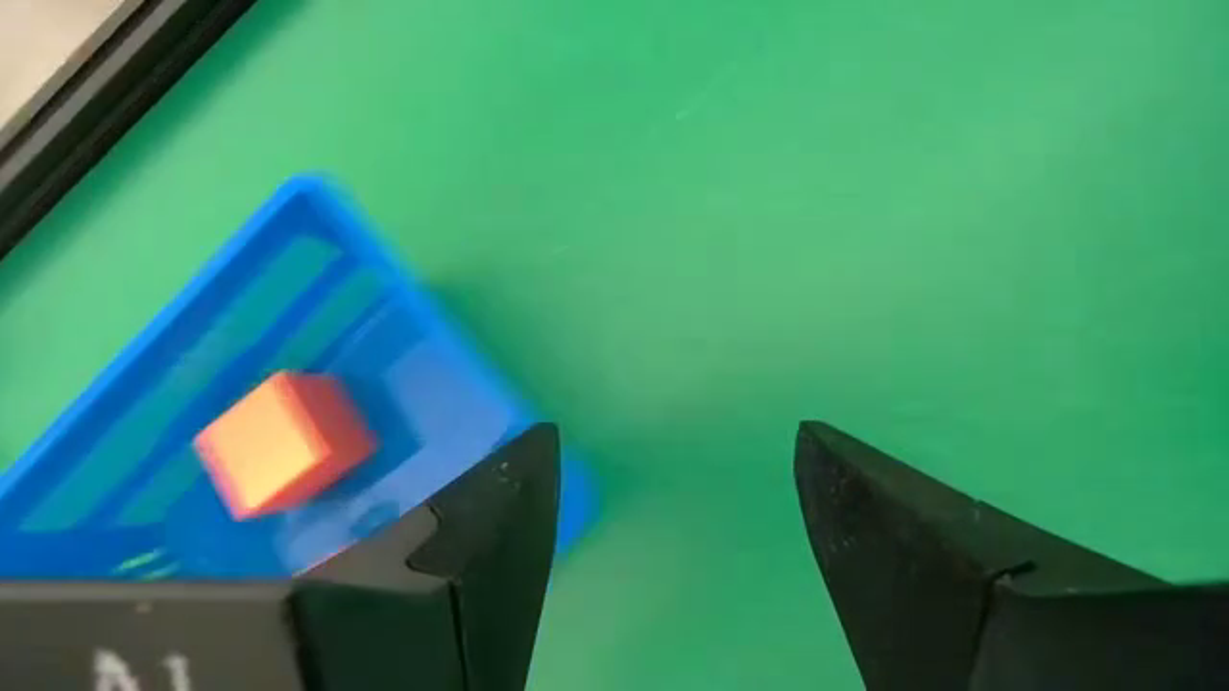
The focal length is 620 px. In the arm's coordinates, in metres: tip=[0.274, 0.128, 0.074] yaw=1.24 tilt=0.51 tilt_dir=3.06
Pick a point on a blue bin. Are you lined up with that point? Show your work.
Blue bin: pixel (427, 394)
Where the gripper would land: (690, 451)
Gap right in the image ≈ -0.085 m
Gap up in the image ≈ 0.019 m
Image right, in the arm's axes = (cos(yaw), sin(yaw)) = (cos(1.24), sin(1.24)) = (0.325, 0.946)
Image up, in the arm's axes = (-sin(yaw), cos(yaw)) = (-0.946, 0.325)
Move = gap right × image right + gap up × image up = -0.085 × (0.325, 0.946) + 0.019 × (-0.946, 0.325) = (-0.046, -0.074) m
Target = tip + move = (0.274, 0.128) + (-0.046, -0.074) = (0.228, 0.054) m
Length of the move = √((-0.046)² + (-0.074)²) = 0.087 m
Lined up (within 0.02 m)? 0.087 ≥ 0.02, so no
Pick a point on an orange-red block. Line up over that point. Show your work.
Orange-red block: pixel (285, 440)
Where the gripper would land: (690, 451)
Gap right in the image ≈ -0.113 m
Gap up in the image ≈ 0.003 m
Image right, in the arm's axes = (cos(yaw), sin(yaw)) = (cos(1.24), sin(1.24)) = (0.325, 0.946)
Image up, in the arm's axes = (-sin(yaw), cos(yaw)) = (-0.946, 0.325)
Move = gap right × image right + gap up × image up = -0.113 × (0.325, 0.946) + 0.003 × (-0.946, 0.325) = (-0.040, -0.106) m
Target = tip + move = (0.274, 0.128) + (-0.040, -0.106) = (0.234, 0.022) m
Length of the move = √((-0.040)² + (-0.106)²) = 0.113 m
Lined up before the move (within 0.02 m)? 0.113 ≥ 0.02, so no
